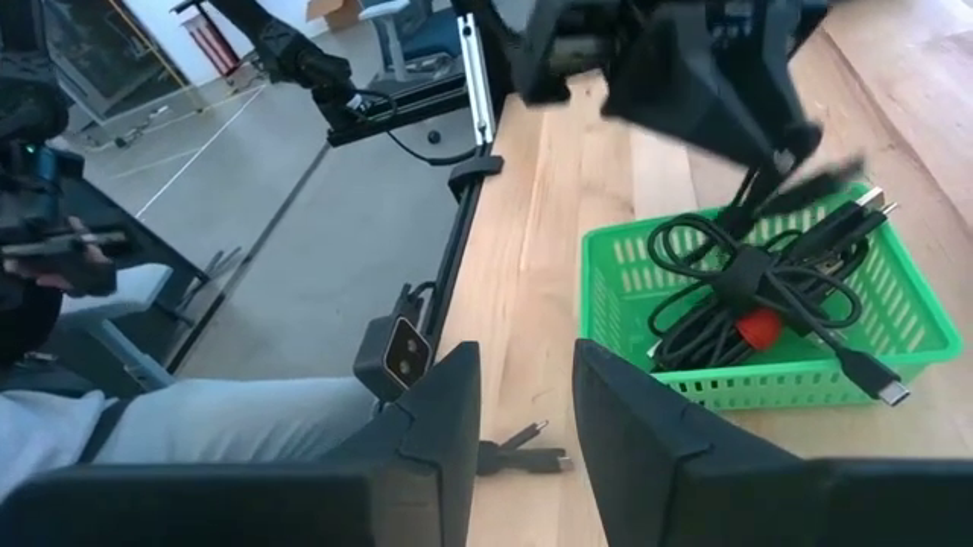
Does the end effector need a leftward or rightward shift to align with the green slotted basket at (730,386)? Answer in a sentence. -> From the hand's current position, the green slotted basket at (730,386) is to the right.
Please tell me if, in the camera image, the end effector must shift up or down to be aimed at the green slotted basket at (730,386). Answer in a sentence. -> To line up on the green slotted basket at (730,386), the camera view shows the gripper should go down.
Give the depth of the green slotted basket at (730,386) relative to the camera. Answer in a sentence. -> From the lens, the green slotted basket at (730,386) is about 22.7cm away.
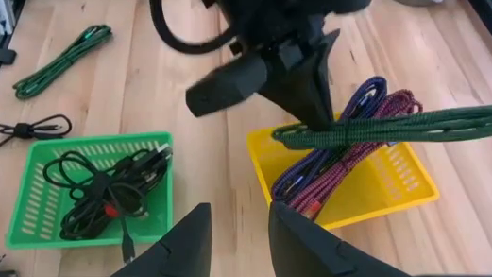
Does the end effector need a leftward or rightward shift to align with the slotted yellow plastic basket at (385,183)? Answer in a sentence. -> From the hand's current position, the slotted yellow plastic basket at (385,183) is to the right.
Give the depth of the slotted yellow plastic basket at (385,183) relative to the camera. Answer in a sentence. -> From the lens, the slotted yellow plastic basket at (385,183) is about 32.9cm away.
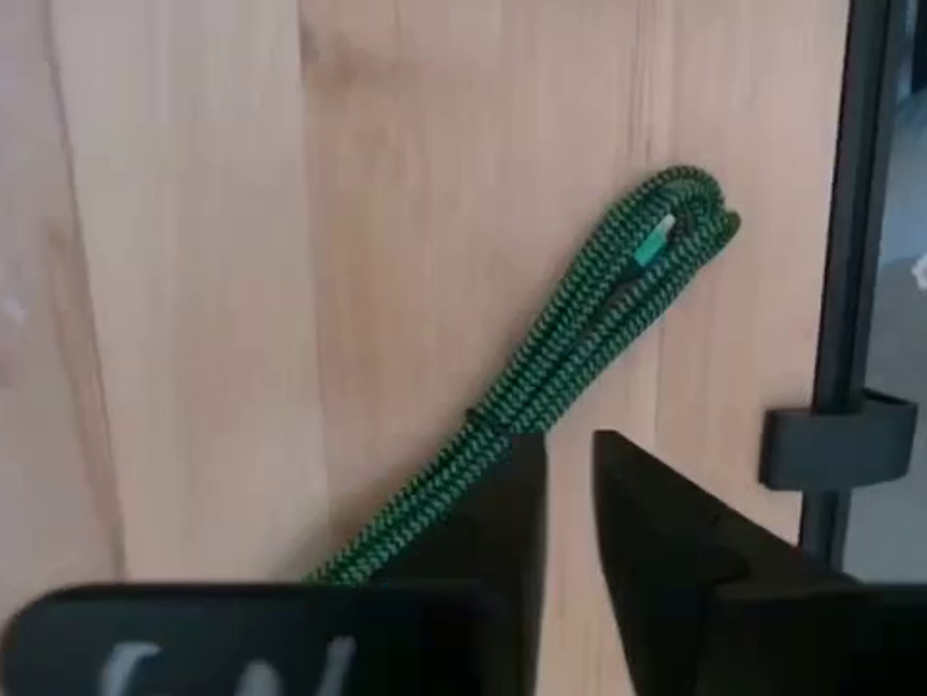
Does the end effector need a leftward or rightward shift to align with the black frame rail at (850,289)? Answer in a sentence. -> From the hand's current position, the black frame rail at (850,289) is to the right.
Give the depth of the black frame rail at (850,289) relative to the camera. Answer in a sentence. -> From the lens, the black frame rail at (850,289) is about 20.7cm away.
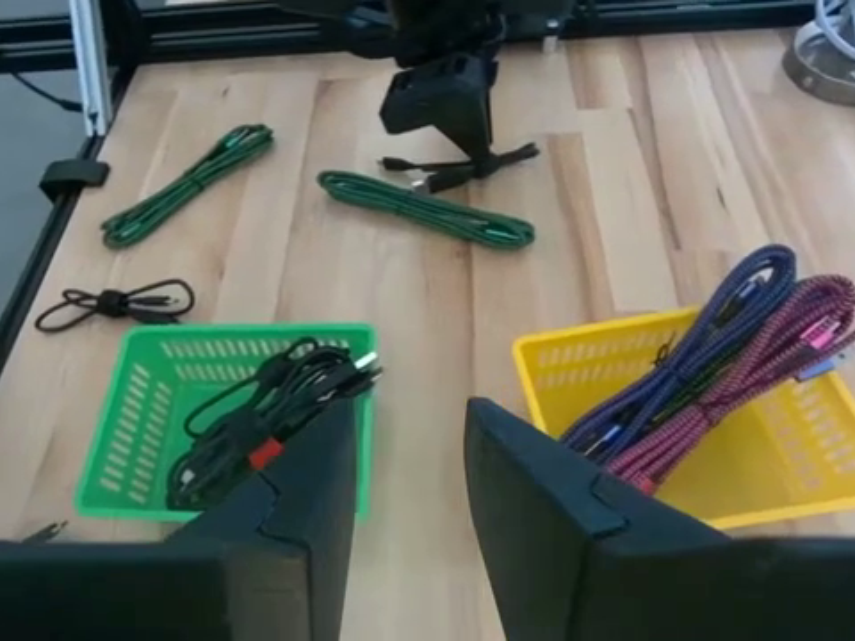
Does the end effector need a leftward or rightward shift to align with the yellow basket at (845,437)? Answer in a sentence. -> From the hand's current position, the yellow basket at (845,437) is to the right.
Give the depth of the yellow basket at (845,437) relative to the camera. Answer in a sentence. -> From the lens, the yellow basket at (845,437) is about 28.1cm away.
